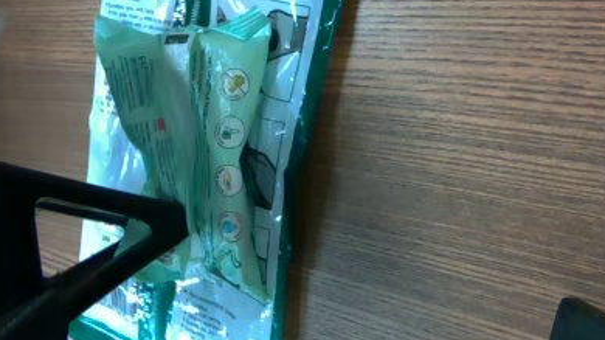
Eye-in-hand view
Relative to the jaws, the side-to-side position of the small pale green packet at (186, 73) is 1.9 inches to the left.
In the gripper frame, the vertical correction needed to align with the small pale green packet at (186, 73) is 0.4 inches up.
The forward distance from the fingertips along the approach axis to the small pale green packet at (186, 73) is 4.8 inches.
